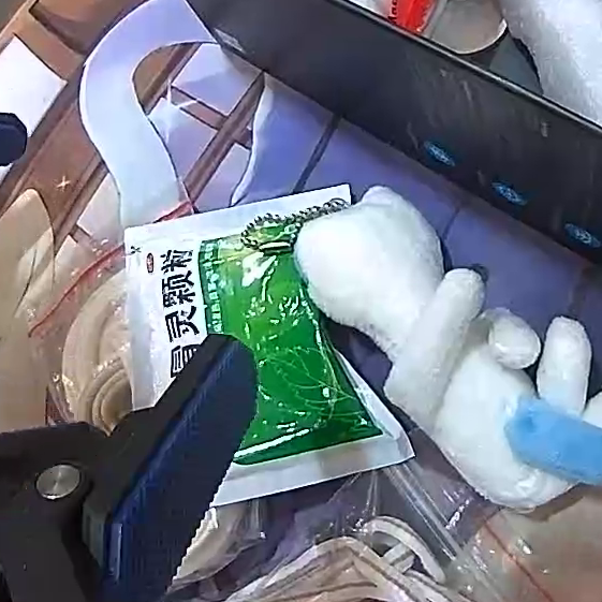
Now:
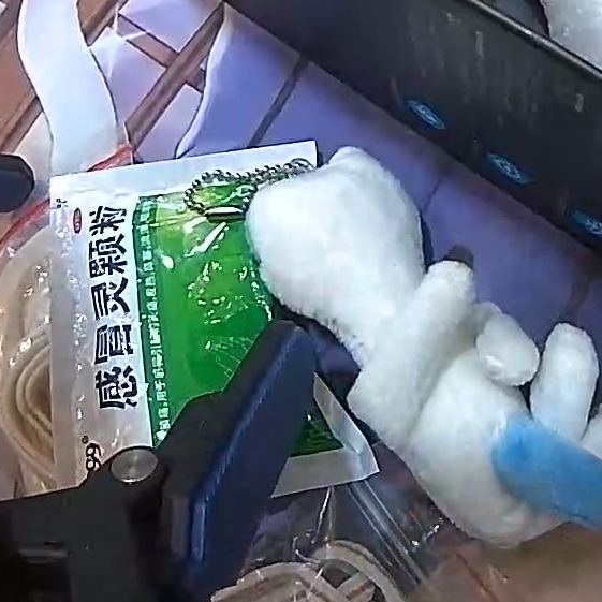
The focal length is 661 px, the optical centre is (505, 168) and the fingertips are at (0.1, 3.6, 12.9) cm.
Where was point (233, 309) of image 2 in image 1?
[287, 325]
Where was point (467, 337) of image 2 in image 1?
[479, 333]
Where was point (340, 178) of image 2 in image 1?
[371, 212]
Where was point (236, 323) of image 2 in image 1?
[290, 336]
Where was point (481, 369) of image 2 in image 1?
[493, 357]
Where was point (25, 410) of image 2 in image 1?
[99, 422]
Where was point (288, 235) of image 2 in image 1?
[330, 262]
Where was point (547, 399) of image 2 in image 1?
[549, 380]
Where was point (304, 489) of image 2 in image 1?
[351, 473]
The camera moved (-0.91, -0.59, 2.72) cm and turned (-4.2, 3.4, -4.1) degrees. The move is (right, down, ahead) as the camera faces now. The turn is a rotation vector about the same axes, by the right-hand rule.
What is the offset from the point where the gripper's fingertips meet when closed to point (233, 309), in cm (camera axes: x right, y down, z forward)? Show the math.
In image 1: (287, 325)
Lens distortion: large, but it mostly cancels out here
With the camera's turn undone = (287, 325) rotated by (4.2, -3.4, 4.1) degrees = (237, 260)
Disparity in y = 260 - 309 = -49 px
Pixels from centre = 260 - 168 = 92 px
Depth = (focal length * move down - pixels from centre * move ahead) / disparity = (661 * (-0.59) - 92 * 2.72) / (-49) = (-389.99 - 250.24) / (-49) = -640.23 / (-49) = 13.1 cm
Right of the camera ~ -5.8 cm
Down from the camera ~ 3.0 cm
Offset = (right, down, depth) - fingertips = (-5.8, 3.0, 13.1) - (0.1, 3.6, 12.9) = (-5.9, -0.6, 0.2) cm
Would closing now pinch that exact spot? no
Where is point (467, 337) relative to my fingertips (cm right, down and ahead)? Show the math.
In image 1: (479, 333)
Lens distortion: small
With the camera's turn undone = (479, 333) rotated by (4.2, -3.4, 4.1) degrees = (430, 279)
Disparity in y = 279 - 337 = -58 px
Pixels from centre = 279 - 168 = 111 px
Depth = (focal length * move down - pixels from centre * move ahead) / disparity = (661 * (-0.59) - 111 * 2.72) / (-58) = (-389.99 - 301.92) / (-58) = -691.91 / (-58) = 11.9 cm
Right of the camera = (x - centre x) * depth / focal length = (467 - 505) * 11.9 / 661 = -0.7 cm
Down from the camera = (y - centre y) * depth / focal length = (337 - 168) * 11.9 / 661 = 3.0 cm
Offset = (right, down, depth) - fingertips = (-0.7, 3.0, 11.9) - (0.1, 3.6, 12.9) = (-0.8, -0.6, -1.0) cm
Would closing now pinch that exact spot? yes
